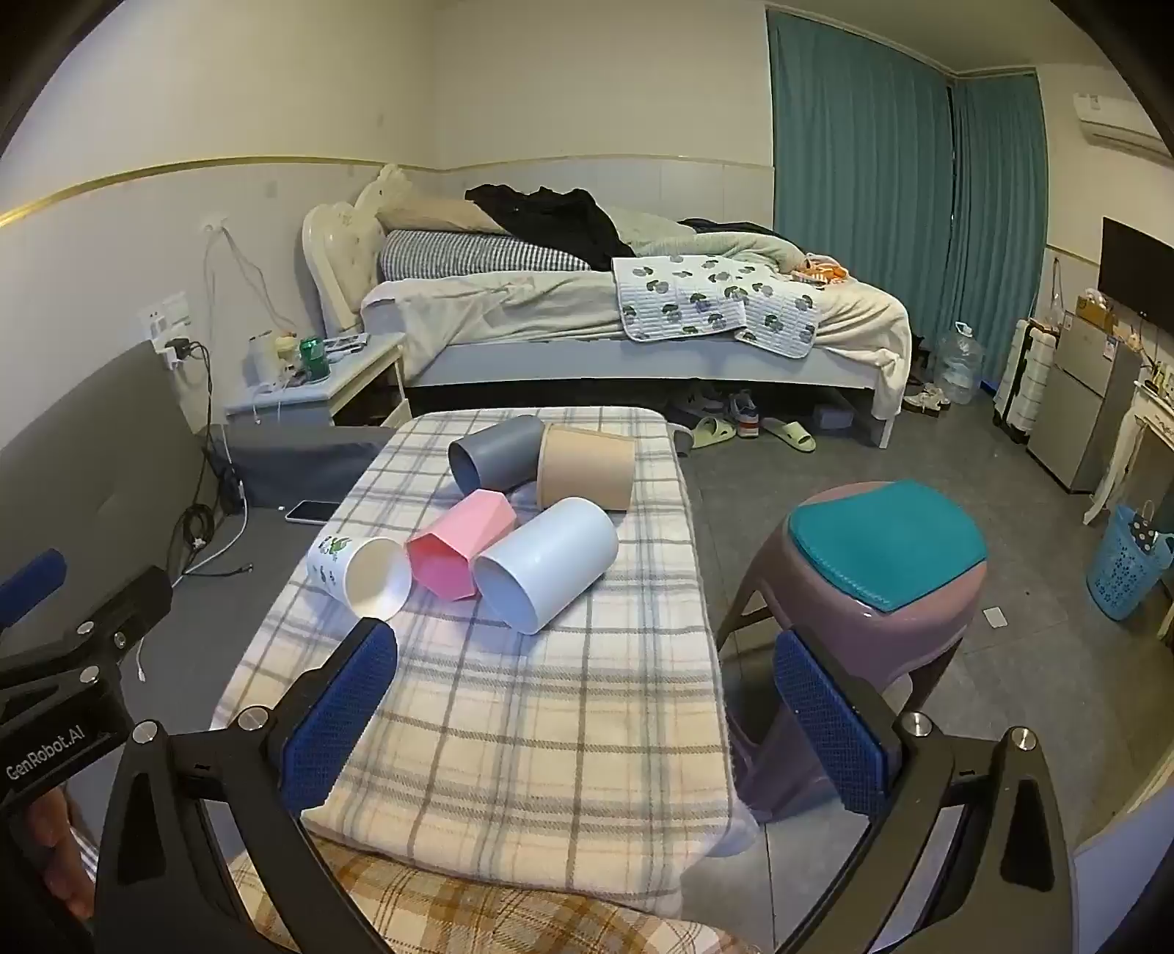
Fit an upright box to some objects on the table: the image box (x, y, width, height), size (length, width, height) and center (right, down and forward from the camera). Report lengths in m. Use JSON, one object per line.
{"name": "white cup", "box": [473, 497, 146, 138], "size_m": [0.104, 0.060, 0.067], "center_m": [-0.025, 0.072, 0.340]}

